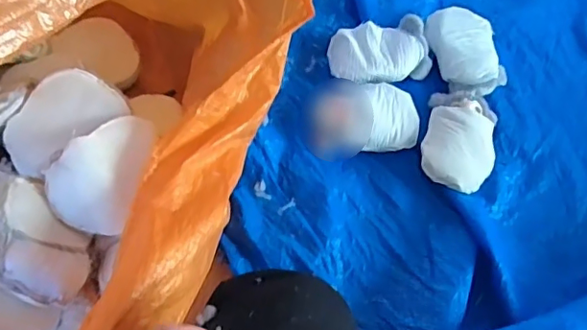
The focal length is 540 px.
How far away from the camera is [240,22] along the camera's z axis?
82.0cm

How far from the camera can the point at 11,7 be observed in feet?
1.405

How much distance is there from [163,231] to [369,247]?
33.8 cm

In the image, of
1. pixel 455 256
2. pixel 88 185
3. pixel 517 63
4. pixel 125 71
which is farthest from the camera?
pixel 517 63

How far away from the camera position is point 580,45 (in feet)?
3.423

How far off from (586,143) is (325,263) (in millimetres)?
523

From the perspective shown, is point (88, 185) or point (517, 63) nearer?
point (88, 185)

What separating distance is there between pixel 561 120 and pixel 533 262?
289 millimetres

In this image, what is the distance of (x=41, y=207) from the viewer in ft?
2.364

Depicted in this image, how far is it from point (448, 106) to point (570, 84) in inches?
10.72

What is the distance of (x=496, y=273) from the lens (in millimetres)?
779

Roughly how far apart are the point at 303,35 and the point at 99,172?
18.76 inches

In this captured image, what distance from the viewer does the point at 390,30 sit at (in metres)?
0.979

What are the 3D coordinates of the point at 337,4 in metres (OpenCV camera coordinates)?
(0.088, -0.323, 1.083)

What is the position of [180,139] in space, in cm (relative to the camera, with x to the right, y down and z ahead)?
(-15.6, -3.5, 74.6)

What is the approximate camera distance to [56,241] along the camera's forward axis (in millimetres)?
725

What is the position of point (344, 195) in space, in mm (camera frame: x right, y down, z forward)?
(84, 50, 884)

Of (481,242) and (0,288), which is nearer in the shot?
(0,288)

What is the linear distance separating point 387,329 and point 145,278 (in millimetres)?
357

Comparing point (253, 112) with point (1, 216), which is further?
point (253, 112)

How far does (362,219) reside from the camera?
870 mm

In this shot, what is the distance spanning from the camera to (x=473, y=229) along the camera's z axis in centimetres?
83.7

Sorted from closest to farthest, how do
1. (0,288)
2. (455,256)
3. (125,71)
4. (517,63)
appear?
(0,288)
(455,256)
(125,71)
(517,63)
